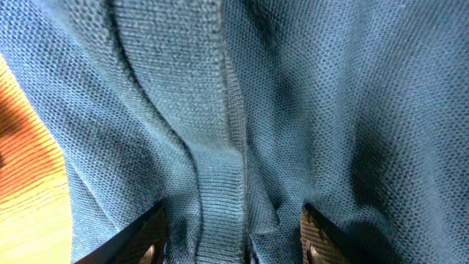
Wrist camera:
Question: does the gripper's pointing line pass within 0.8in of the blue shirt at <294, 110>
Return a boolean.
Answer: False

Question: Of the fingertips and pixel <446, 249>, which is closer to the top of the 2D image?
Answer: The fingertips are closer to the top edge than pixel <446, 249>.

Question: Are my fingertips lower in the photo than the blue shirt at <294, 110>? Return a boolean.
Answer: True.

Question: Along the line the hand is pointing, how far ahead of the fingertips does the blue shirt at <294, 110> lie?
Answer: Close to 1.4cm.

